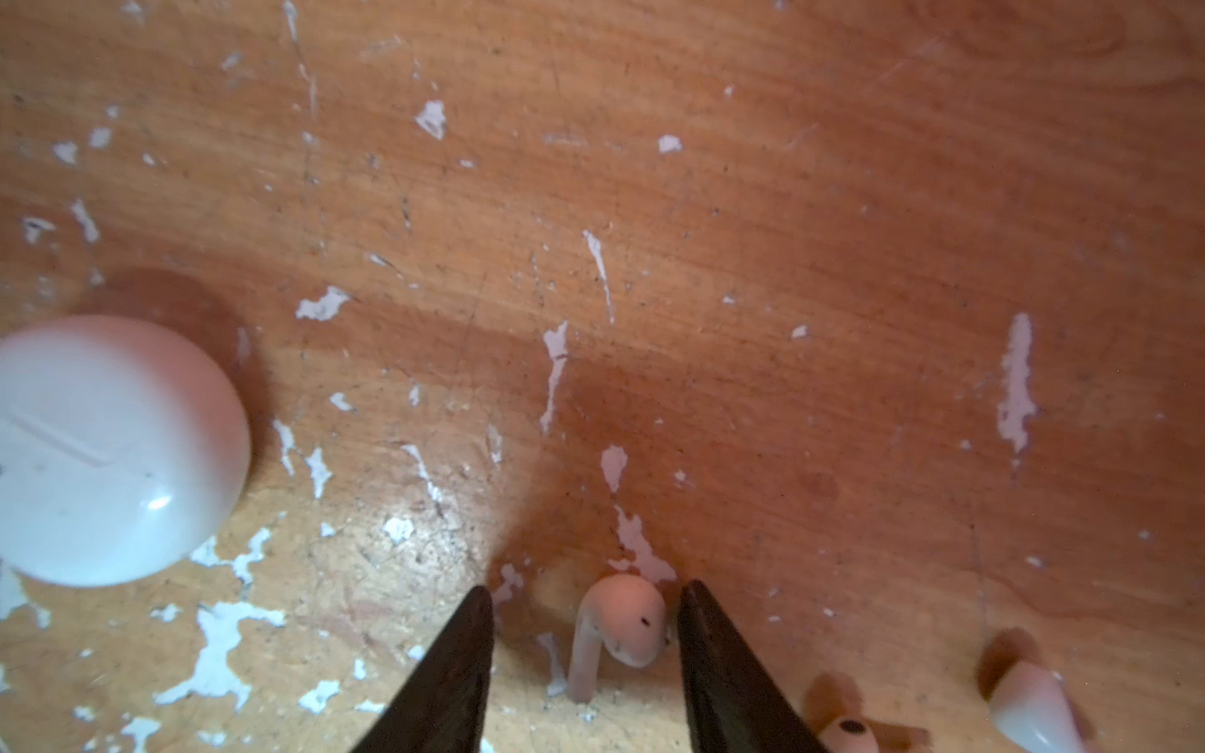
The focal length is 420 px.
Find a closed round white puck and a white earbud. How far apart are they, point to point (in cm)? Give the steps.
Closed round white puck: pixel (110, 449), depth ≈ 7.6 cm
White earbud: pixel (620, 629), depth ≈ 9.1 cm
Gap in the image plane ≈ 10.1 cm
Depth gap = 9.1 - 7.6 = 1.5 cm
Distance = √(gap in the image plane² + depth gap²) = √(10.1² + 1.5²) = 10.2 cm
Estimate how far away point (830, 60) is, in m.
0.088
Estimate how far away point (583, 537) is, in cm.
9.7
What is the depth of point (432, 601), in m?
0.099
